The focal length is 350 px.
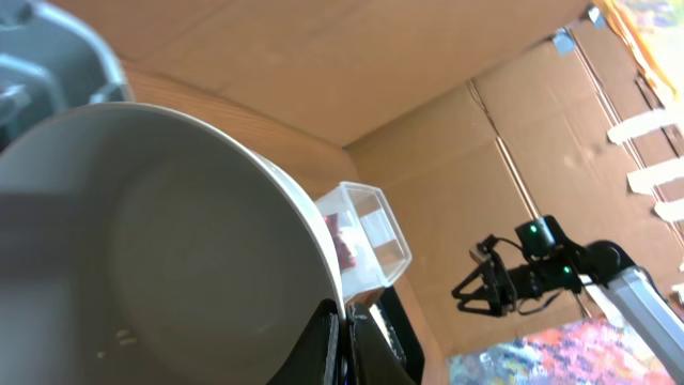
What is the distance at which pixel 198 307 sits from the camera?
0.483 ft

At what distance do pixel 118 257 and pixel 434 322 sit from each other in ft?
3.829

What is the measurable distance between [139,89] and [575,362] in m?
1.299

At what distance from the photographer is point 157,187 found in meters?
0.137

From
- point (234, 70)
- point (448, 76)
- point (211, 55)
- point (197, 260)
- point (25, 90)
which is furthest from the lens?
point (448, 76)

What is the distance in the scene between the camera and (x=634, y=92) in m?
0.971

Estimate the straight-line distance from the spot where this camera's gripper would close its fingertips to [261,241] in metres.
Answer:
0.059

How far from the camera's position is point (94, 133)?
109 mm

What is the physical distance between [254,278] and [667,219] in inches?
48.37

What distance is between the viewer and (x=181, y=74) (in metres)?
0.453

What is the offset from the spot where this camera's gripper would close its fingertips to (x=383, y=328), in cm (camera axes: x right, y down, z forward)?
(8.5, 25.1, 63.4)

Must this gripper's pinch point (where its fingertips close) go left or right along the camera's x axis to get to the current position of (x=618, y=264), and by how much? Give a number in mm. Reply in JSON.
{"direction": "right", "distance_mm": 444}

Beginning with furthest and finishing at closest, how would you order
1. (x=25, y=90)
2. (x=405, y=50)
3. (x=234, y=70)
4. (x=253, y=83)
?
(x=405, y=50) > (x=253, y=83) > (x=234, y=70) > (x=25, y=90)

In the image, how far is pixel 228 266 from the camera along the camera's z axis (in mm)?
145

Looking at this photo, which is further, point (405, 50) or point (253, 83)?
point (405, 50)

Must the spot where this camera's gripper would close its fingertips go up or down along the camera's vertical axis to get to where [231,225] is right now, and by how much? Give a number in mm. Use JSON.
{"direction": "up", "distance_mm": 21}

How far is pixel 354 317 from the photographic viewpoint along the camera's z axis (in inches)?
3.17

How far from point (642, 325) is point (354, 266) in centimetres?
45.9

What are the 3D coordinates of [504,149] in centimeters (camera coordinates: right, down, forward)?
(50.6, -13.8, 108.2)

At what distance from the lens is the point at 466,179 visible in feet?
3.677

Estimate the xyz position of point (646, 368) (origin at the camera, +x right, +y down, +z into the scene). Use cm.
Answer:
(86.6, 50.0, 98.5)

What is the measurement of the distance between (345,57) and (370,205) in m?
0.376

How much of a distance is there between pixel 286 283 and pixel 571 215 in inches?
44.45

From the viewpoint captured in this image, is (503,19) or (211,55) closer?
(211,55)

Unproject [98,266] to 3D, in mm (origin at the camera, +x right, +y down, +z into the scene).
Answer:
(-99, 30, 140)

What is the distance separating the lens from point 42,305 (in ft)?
0.415

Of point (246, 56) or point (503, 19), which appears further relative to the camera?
point (503, 19)
